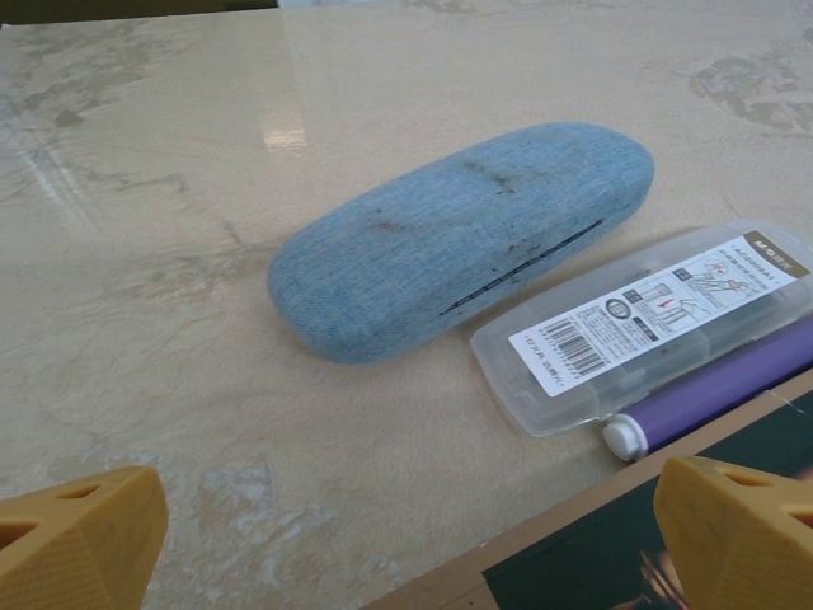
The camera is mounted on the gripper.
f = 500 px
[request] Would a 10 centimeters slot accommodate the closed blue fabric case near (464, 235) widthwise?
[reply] yes
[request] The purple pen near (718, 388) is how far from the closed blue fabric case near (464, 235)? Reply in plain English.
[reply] I get 9.2 centimeters.
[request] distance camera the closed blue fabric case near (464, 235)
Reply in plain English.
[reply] It's 16.3 centimeters away.
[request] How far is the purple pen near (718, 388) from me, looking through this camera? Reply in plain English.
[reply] The depth is 15.2 centimeters.
